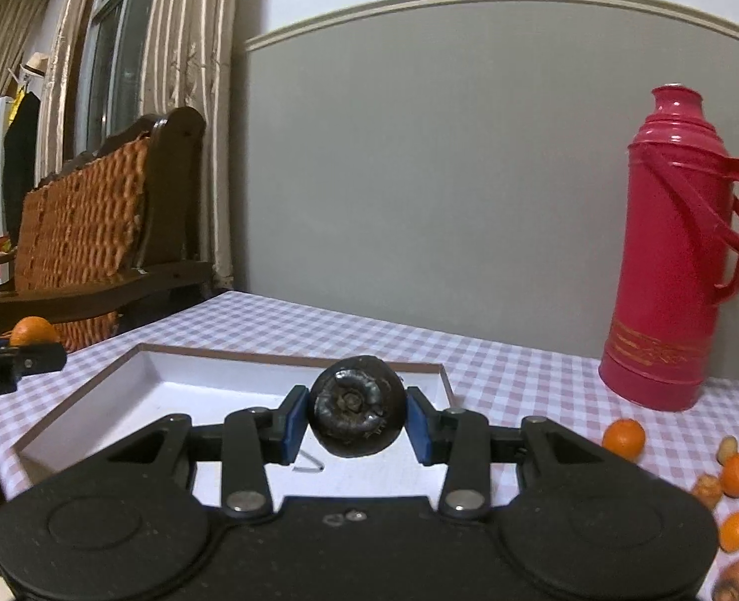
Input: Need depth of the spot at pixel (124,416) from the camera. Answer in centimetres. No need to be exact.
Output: Its depth is about 29 centimetres.
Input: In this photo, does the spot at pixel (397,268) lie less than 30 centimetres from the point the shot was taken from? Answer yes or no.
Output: No
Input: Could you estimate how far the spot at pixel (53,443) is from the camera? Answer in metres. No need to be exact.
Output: 0.20 metres from the camera.
